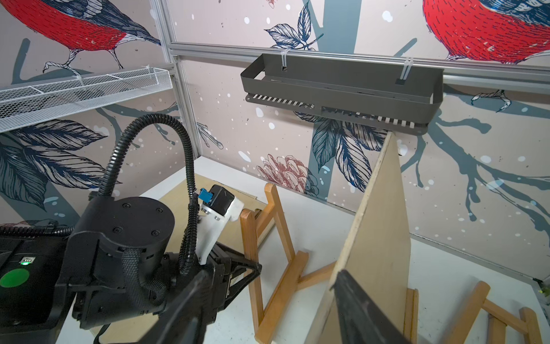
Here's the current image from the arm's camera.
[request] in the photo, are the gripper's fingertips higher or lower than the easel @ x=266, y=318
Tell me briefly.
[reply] In the photo, the gripper's fingertips appear higher than the easel @ x=266, y=318.
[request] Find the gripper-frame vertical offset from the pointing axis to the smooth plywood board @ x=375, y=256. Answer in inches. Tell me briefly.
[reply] Move the gripper 4.1 inches down.
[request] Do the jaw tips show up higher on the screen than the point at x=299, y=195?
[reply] No.
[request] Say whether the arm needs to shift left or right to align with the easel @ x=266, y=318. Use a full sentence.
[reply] With the gripper as reference, the easel @ x=266, y=318 sits to the left.
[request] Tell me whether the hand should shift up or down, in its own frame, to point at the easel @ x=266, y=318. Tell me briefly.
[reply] Move down.
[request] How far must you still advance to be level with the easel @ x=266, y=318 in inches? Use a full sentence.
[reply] The gripper's remaining advance to be level with the easel @ x=266, y=318 is 6.0 inches.
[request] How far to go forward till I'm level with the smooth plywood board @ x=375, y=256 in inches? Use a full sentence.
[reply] The gripper's remaining advance to be level with the smooth plywood board @ x=375, y=256 is 4.2 inches.
